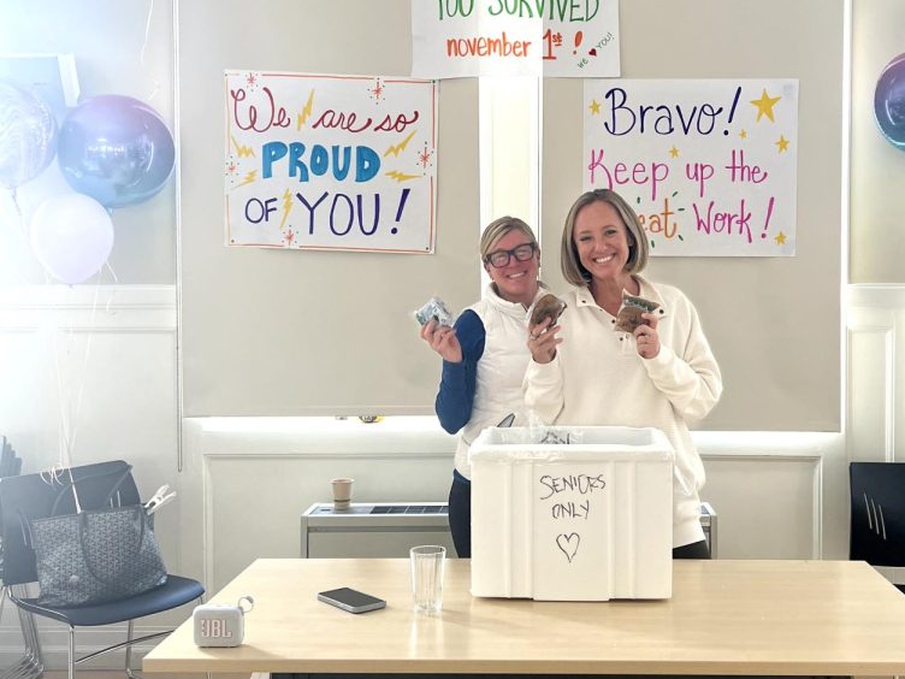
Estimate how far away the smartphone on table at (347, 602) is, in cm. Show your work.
Edges: (321, 591), (380, 611)
Actual span ≈ 12.3 cm
Span in the image = √((380 - 321)² + (611 - 591)²) = 62 px
Focal length ≈ 1080 px
Distance = focal length · actual span / span in the image = 1080 · 12.3 / 62 = 214.3 cm
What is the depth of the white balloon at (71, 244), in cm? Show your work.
Edges: (71, 191), (71, 286)
Actual span ≈ 30.1 cm
Span in the image = 286 - 191 = 95 px
Distance = focal length · actual span / span in the image = 1080 · 30.1 / 95 = 342.2 cm
